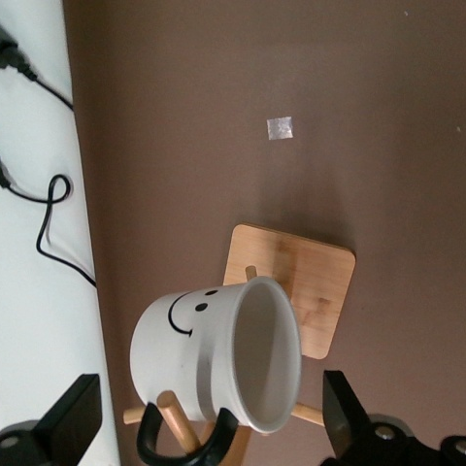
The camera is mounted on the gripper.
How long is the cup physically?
11.8 cm
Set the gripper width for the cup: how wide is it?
7.8 cm
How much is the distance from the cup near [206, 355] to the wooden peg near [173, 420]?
3.6 cm
